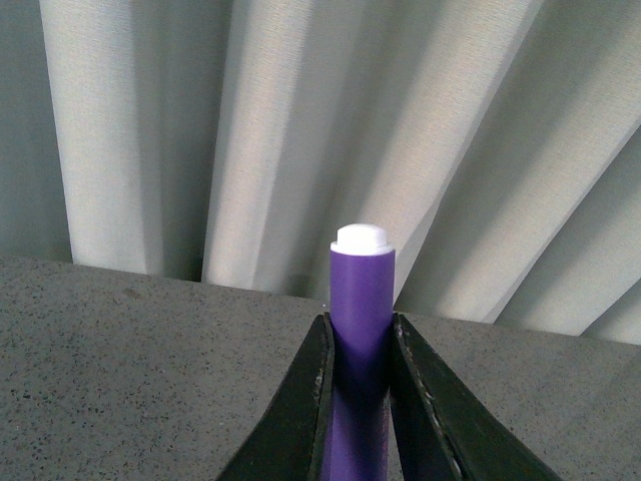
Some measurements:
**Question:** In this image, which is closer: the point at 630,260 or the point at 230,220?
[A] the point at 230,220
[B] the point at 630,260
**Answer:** A

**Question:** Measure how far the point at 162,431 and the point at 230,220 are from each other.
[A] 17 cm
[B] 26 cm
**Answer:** A

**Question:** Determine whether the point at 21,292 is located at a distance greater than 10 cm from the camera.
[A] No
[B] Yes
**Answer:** B

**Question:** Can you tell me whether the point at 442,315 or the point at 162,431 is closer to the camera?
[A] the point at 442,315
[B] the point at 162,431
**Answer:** B

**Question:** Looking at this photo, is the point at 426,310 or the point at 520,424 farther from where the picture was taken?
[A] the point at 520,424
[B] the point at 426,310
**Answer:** B

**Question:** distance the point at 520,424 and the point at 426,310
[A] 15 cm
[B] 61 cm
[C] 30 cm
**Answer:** A

